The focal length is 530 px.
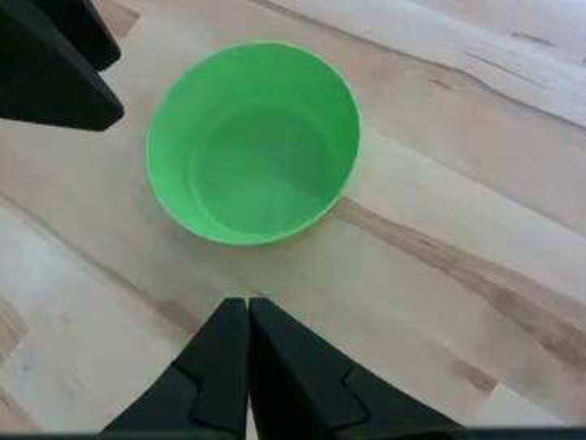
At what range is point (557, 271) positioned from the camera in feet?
0.977

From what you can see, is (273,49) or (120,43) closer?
(273,49)

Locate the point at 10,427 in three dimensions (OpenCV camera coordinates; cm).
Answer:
(-17.5, 12.9, 30.1)

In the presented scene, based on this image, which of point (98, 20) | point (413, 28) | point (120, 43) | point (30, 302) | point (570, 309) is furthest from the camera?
point (120, 43)

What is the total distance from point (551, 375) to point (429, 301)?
0.066m

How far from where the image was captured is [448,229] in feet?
1.017

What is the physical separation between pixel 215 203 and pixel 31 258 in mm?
131

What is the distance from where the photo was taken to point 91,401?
301 mm

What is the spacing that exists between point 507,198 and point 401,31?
0.123m

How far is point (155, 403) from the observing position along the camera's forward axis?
62 millimetres

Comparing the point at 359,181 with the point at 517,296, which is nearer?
the point at 517,296

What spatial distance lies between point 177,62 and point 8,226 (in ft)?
0.538

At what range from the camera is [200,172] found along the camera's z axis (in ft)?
1.102

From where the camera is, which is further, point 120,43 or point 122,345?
point 120,43

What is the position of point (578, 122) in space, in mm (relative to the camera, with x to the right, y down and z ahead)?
(154, -53, 320)

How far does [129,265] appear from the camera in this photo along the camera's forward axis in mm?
324

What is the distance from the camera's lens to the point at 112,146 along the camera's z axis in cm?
35.1

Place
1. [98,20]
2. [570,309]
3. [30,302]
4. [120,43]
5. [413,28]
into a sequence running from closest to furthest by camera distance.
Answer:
[98,20] < [570,309] < [30,302] < [413,28] < [120,43]

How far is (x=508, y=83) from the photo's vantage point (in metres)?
0.332

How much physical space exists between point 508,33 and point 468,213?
115 mm

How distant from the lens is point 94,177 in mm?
345

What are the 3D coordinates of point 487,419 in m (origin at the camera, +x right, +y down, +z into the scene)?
(0.096, 0.100, 0.280)

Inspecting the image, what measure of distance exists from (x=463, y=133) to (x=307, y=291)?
0.128 m
